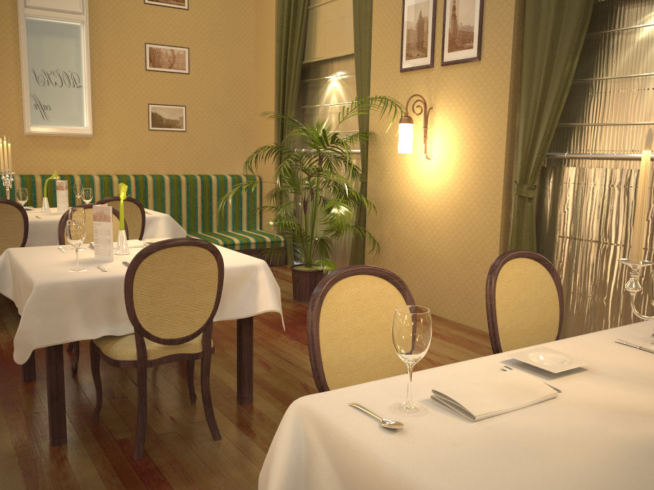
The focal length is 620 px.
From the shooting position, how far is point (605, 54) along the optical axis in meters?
4.02

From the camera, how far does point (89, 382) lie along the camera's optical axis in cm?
353

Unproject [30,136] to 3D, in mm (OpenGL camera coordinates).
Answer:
(-3032, 1112, -6404)

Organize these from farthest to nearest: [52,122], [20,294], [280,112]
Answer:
[280,112]
[52,122]
[20,294]

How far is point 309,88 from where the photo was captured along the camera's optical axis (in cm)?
709

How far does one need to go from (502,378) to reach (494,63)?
11.4ft

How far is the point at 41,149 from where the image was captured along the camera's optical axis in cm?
648

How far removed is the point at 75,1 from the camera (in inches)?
253

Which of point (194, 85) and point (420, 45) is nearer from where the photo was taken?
point (420, 45)

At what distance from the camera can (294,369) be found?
380 centimetres

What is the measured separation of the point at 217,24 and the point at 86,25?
149 cm

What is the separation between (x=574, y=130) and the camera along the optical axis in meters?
4.25

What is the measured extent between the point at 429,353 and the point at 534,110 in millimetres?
1793

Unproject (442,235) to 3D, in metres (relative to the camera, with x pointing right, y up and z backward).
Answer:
(0.94, 0.08, -5.06)

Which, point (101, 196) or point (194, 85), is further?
point (194, 85)

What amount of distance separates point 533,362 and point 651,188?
2645 mm

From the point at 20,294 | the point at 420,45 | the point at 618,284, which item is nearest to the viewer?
the point at 20,294

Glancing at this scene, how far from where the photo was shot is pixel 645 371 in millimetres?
1662

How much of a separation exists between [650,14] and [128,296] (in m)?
3.41

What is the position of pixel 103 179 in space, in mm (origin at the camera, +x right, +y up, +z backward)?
(-2390, 695, -6676)

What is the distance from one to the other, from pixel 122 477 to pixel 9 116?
196 inches

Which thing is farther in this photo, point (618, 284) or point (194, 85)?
point (194, 85)

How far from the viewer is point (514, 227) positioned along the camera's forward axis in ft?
14.7
